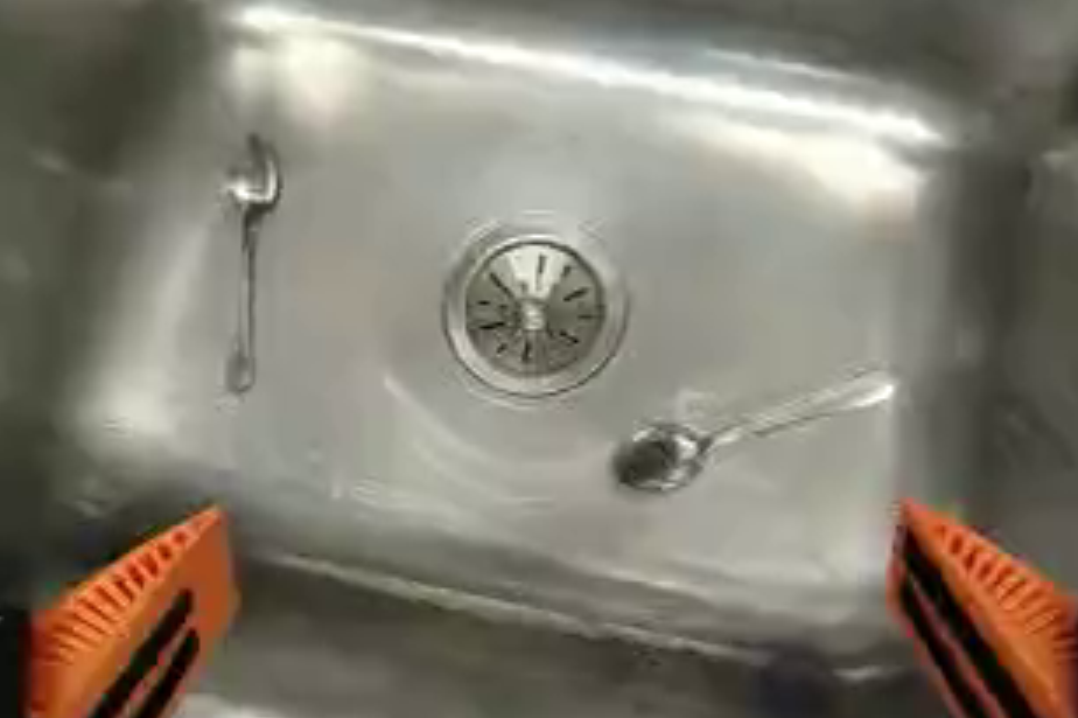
Quick check: width of the drain at (533,302) in cm? No need to be exact. Maybe 10 centimeters.
Depth reading at the drain at (533,302) in cm? No need to be exact. Roughly 51 centimeters from the viewpoint.
